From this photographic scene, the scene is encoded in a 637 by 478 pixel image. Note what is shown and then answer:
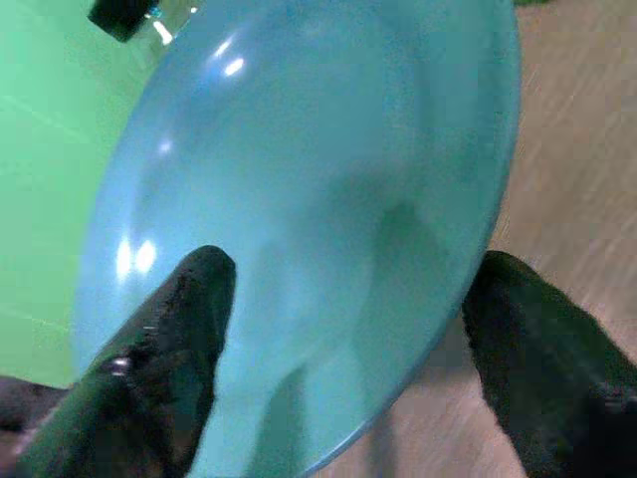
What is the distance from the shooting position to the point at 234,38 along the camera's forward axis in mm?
202

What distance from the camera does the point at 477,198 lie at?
82 mm

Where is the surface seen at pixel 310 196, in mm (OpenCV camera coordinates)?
(-3, -14, 148)

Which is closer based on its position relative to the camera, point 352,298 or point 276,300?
point 352,298

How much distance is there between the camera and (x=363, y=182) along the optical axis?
13.3cm

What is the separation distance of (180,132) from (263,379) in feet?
0.511

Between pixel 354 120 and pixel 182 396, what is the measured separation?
0.351 feet

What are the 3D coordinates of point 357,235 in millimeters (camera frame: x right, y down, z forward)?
(12, 0, 128)

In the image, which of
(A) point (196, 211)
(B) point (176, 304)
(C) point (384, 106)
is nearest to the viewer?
(B) point (176, 304)

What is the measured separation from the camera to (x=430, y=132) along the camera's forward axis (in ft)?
0.365

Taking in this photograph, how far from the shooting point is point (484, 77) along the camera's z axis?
0.089 m

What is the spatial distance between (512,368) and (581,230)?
0.090m

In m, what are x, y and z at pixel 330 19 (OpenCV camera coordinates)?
(0.005, -0.085, 0.160)

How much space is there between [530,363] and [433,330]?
0.058 feet

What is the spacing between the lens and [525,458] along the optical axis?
7.2 centimetres

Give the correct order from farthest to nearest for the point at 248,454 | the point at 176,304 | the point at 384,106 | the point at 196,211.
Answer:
the point at 196,211 > the point at 384,106 > the point at 248,454 > the point at 176,304

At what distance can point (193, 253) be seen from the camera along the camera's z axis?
9.4 cm

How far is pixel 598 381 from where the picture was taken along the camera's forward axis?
5.9 cm

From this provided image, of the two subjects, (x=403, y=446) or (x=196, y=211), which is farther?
(x=196, y=211)

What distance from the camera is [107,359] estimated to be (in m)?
0.061

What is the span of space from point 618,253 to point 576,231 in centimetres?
1.5

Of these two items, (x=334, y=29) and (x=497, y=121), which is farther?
(x=334, y=29)

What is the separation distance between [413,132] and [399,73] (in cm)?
2.3
